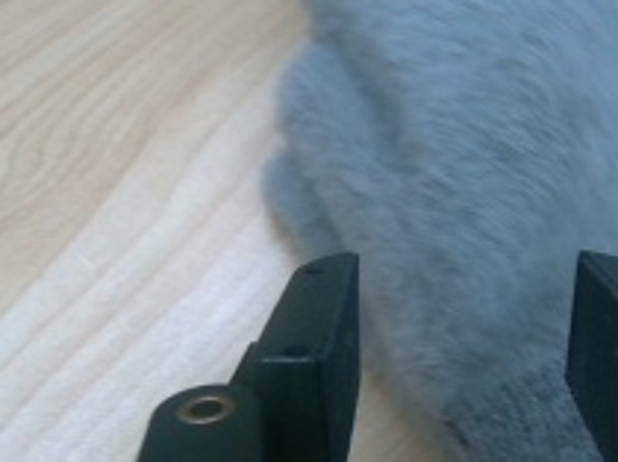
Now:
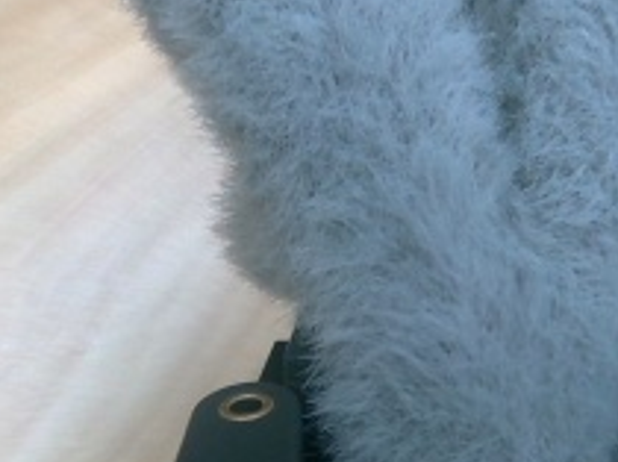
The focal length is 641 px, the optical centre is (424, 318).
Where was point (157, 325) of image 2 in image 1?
[195, 161]
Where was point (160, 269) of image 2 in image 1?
[202, 109]
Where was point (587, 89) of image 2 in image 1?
out of view
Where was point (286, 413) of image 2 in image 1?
on the gripper
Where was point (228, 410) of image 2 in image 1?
on the gripper
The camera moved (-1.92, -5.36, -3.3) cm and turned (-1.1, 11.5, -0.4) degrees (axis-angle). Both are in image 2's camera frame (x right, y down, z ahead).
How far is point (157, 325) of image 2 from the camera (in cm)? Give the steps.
Match in image 1: (195, 161)
Lens distortion: small
Without the rotation = (195, 161) rotated by (1.1, -11.5, 0.4) degrees = (36, 129)
Disparity in y = 129 - 325 = -196 px
Pixels from centre = 129 - 318 = -189 px
Depth = (focal length * move down - pixels from centre * move ahead) / disparity = (641 * (-5.36) - (-189) * (-3.3)) / (-196) = (-3435.76 - 623.7) / (-196) = -4059.46 / (-196) = 20.7 cm
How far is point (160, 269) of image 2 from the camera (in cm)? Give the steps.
Match in image 1: (202, 109)
Lens distortion: small
Without the rotation = (202, 109) rotated by (1.1, -11.5, 0.4) degrees = (44, 72)
Disparity in y = 72 - 269 = -197 px
Pixels from centre = 72 - 318 = -246 px
Depth = (focal length * move down - pixels from centre * move ahead) / disparity = (641 * (-5.36) - (-246) * (-3.3)) / (-197) = (-3435.76 - 811.8) / (-197) = -4247.56 / (-197) = 21.6 cm
